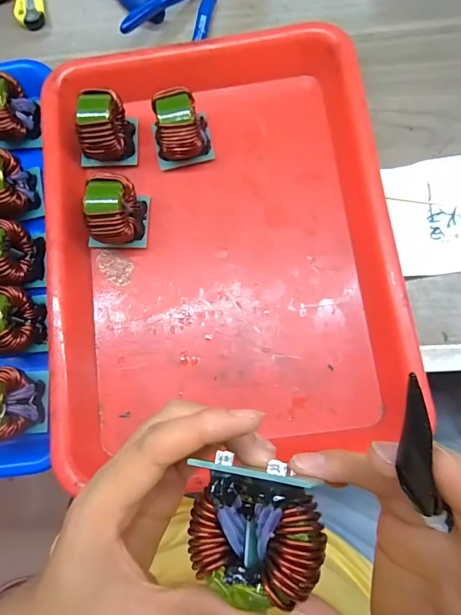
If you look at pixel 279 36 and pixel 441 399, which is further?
pixel 441 399

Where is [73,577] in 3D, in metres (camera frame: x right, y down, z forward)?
(-0.059, 0.101, 0.148)

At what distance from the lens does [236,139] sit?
337 millimetres

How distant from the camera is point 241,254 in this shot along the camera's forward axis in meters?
0.317

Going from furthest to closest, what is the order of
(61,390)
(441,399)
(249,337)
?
(441,399) → (249,337) → (61,390)

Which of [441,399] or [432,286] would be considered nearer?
[432,286]

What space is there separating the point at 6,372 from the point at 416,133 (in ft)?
1.213

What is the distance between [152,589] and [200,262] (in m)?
0.222

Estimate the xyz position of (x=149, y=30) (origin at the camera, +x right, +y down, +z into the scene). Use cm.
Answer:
(-7.6, -26.0, 37.1)

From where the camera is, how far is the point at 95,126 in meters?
0.301

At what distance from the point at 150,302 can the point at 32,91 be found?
210 mm

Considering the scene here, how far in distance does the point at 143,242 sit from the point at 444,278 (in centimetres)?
23.9

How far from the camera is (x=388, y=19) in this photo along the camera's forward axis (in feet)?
1.172

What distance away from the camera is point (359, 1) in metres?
0.364

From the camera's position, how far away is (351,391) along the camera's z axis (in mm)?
286

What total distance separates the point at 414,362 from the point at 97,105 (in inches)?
11.83

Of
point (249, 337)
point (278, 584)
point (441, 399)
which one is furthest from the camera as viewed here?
point (441, 399)

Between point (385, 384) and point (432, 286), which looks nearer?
point (385, 384)

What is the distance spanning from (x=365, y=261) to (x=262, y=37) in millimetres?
200

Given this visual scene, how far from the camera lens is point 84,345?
11.58 inches

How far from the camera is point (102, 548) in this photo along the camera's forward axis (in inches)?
5.72

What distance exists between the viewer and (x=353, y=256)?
12.05 inches

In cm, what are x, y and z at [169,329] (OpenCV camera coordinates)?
(-4.8, 1.7, 30.9)
